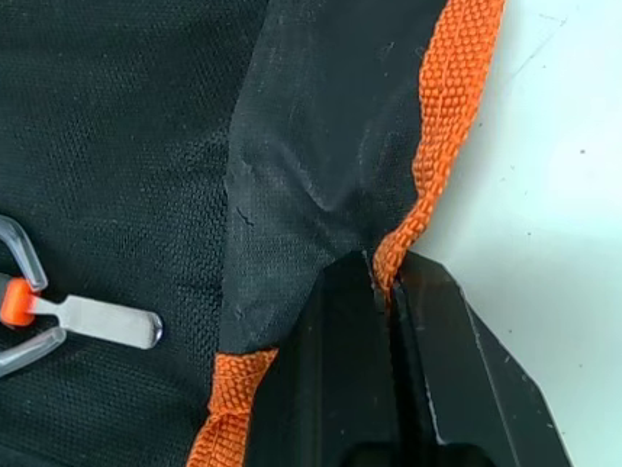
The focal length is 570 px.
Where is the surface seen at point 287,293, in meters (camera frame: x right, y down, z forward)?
(-0.004, 0.010, 0.098)

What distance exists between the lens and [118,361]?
0.11 meters

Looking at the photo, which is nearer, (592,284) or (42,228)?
(592,284)

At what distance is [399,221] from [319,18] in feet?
0.14

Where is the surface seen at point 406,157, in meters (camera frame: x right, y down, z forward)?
(0.016, -0.013, 0.093)

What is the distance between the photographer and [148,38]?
0.12 meters

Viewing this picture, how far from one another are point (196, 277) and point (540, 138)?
0.07 metres

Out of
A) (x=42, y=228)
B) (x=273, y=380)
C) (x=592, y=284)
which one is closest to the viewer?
(x=273, y=380)

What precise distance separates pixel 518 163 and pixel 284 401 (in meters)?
0.06

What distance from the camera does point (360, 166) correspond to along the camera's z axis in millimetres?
96

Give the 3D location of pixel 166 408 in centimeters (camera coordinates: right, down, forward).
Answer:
(-2.7, 3.2, 10.7)

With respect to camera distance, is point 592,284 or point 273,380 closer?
point 273,380

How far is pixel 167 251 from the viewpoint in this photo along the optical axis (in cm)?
11.2

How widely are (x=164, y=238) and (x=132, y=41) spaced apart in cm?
4.7

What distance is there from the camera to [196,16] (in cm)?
12.1

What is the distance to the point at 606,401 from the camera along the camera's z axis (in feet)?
0.30

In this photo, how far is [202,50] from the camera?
0.390ft

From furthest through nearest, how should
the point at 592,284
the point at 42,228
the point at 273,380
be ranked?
the point at 42,228 > the point at 592,284 > the point at 273,380

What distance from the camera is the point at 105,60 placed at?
128 millimetres

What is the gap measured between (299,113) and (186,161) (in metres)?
0.03

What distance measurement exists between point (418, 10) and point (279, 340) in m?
0.06

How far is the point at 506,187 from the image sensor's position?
0.10m

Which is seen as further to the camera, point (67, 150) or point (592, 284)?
point (67, 150)
